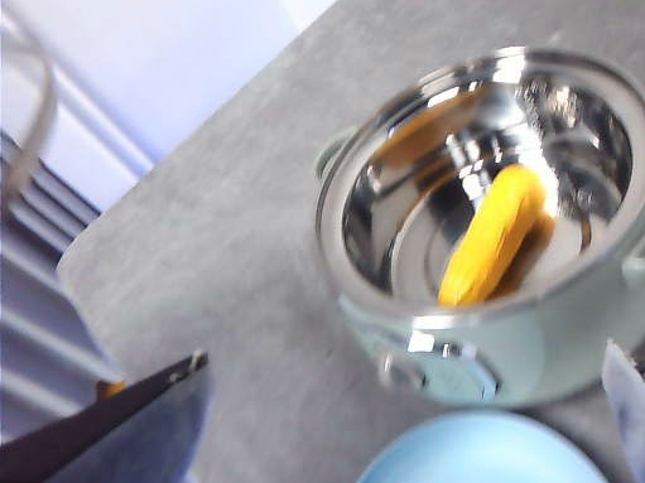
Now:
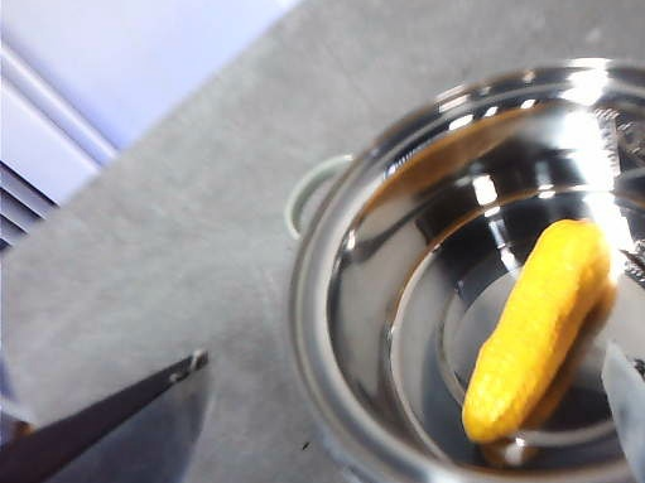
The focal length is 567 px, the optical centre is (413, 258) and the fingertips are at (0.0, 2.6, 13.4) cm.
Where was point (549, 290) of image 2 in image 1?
[497, 213]
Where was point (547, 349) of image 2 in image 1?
[495, 252]
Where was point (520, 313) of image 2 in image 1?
[478, 228]
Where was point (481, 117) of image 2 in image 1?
[451, 96]
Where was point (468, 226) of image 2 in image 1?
[448, 181]
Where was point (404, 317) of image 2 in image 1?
[401, 245]
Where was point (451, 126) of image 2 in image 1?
[430, 102]
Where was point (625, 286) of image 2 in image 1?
[559, 223]
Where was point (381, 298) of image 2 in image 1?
[385, 232]
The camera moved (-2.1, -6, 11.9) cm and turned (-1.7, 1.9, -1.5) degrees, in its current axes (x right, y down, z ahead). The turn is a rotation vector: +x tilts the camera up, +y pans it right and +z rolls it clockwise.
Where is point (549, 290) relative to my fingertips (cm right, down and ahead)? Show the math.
In image 1: (497, 213)
Lens distortion: small
With the camera's turn undone = (497, 213) rotated by (1.7, -1.9, 1.5) degrees = (479, 198)
Parallax in y = 198 − 290 = -92 px
Pixels from centre = 198 − 258 = -60 px
Depth = (focal length × move down − pixels from centre × move ahead) ÷ parallax = (567 × (-6) − (-60) × 11.9) ÷ (-92) = (-3402 − (-714)) ÷ (-92) = -2688 ÷ (-92) = 29.2 cm
Right of the camera = (x − centre x) × depth ÷ focal length = (549 − 413) × 29.2 ÷ 567 = 7.0 cm
Down from the camera = (y − centre y) × depth ÷ focal length = (290 − 258) × 29.2 ÷ 567 = 1.6 cm
From the fingertips = (right, down, depth) − fingertips = (7.0, 1.6, 29.2) − (0.0, 2.6, 13.4) = (7.0, -1.0, 15.8) cm
If I closed now, would that point be between the fingertips? no
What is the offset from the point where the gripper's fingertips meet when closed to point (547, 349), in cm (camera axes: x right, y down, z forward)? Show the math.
In image 1: (495, 252)
Lens distortion: small
With the camera's turn undone = (495, 252) rotated by (1.7, -1.9, 1.5) degrees = (476, 237)
Parallax in y = 237 − 349 = -112 px
Pixels from centre = 237 − 258 = -21 px
Depth = (focal length × move down − pixels from centre × move ahead) ÷ parallax = (567 × (-6) − (-21) × 11.9) ÷ (-112) = (-3402 − (-249.9)) ÷ (-112) = -3152.1 ÷ (-112) = 28.1 cm
Right of the camera = (x − centre x) × depth ÷ focal length = (547 − 413) × 28.1 ÷ 567 = 6.6 cm
Down from the camera = (y − centre y) × depth ÷ focal length = (349 − 258) × 28.1 ÷ 567 = 4.5 cm
From the fingertips = (right, down, depth) − fingertips = (6.6, 4.5, 28.1) − (0.0, 2.6, 13.4) = (6.6, 1.9, 14.7) cm
If I closed now, would that point be between the fingertips? no
